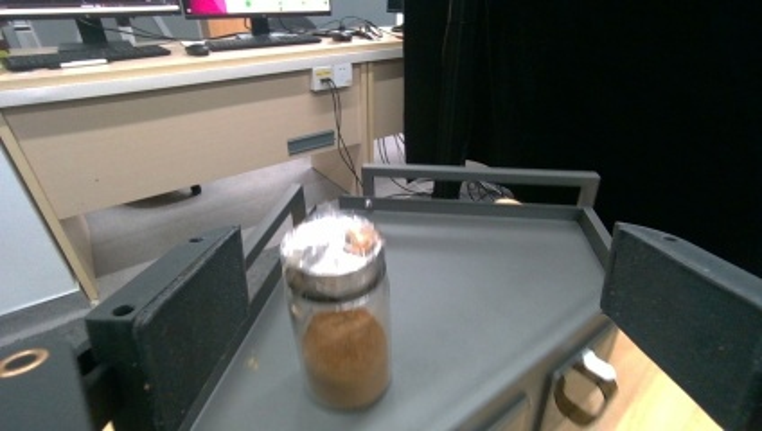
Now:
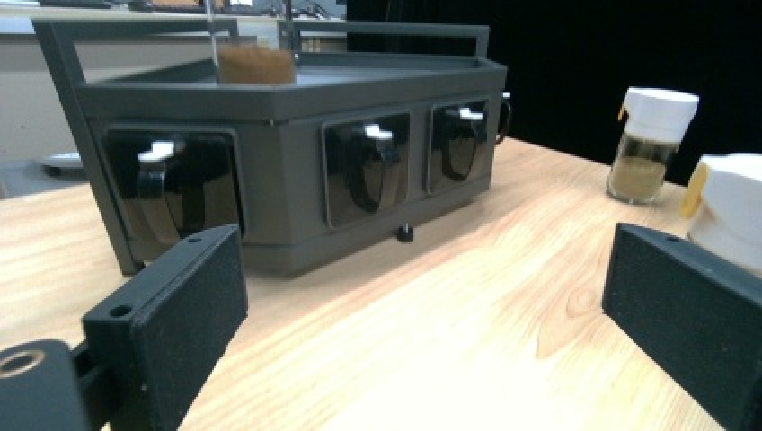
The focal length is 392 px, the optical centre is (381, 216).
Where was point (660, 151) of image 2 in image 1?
out of view
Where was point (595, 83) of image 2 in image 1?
[705, 136]
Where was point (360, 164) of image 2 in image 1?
out of view
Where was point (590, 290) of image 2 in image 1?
out of view
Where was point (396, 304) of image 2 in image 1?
out of view
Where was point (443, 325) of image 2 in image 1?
out of view
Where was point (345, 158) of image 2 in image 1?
out of view
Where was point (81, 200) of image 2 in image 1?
hidden
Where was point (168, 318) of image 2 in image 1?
on the gripper
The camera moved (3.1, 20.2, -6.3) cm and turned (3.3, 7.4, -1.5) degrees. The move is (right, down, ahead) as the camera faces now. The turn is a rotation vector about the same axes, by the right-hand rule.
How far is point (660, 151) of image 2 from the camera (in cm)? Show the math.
Match in image 1: out of view, so can't triangulate
Estimated depth: about 41.2 cm
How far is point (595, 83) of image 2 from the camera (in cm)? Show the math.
Match in image 1: (705, 136)
Lens distortion: small
Corrected for the turn = (705, 136) rotated by (-3.3, -7.4, 1.5) degrees = (627, 172)
Disparity in y = 172 - 83 = 89 px
Pixels from centre = 172 - 216 = -44 px
Depth = (focal length * move down - pixels from centre * move ahead) / disparity = (392 * 20.2 - (-44) * (-6.3)) / 89 = (7918.4 - 277.2) / 89 = 7641.2 / 89 = 85.9 cm
